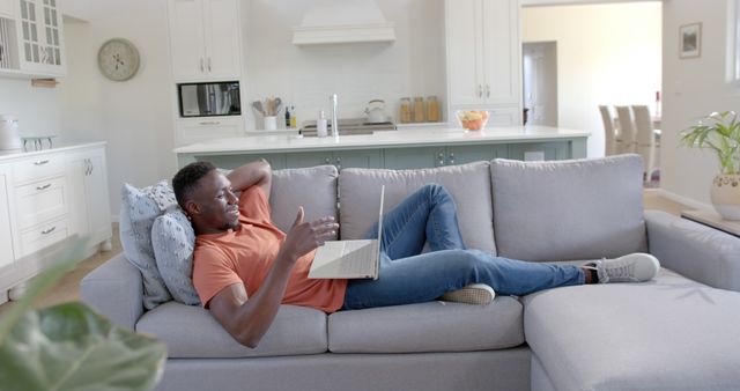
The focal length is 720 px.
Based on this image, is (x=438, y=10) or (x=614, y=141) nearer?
(x=438, y=10)

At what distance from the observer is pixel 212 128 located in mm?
6871

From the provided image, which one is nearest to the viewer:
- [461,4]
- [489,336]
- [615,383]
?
[615,383]

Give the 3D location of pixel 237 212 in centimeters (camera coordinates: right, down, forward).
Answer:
(-46, 6, 251)

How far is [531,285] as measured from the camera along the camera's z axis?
2436mm

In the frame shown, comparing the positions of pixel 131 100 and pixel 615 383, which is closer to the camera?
pixel 615 383

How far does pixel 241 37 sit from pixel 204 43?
0.35 metres

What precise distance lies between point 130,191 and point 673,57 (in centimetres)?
590

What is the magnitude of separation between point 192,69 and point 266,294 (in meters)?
5.09

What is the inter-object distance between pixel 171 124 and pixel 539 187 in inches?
200

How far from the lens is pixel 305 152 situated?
14.4 feet

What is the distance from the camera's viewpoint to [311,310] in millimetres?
2373

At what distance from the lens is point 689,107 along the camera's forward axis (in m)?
6.49

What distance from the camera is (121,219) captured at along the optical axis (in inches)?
97.0

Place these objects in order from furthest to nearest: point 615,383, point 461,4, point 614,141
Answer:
point 614,141 → point 461,4 → point 615,383

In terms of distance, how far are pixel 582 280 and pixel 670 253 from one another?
1.63ft

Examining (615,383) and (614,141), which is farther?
(614,141)

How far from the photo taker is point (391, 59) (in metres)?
7.29

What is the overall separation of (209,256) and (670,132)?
5924 millimetres

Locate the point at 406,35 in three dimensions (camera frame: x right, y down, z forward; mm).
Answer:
(368, -1619, 7242)

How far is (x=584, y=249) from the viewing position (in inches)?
114

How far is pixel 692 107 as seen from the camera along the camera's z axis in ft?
21.1

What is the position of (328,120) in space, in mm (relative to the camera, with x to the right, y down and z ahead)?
(-419, -760, 7305)
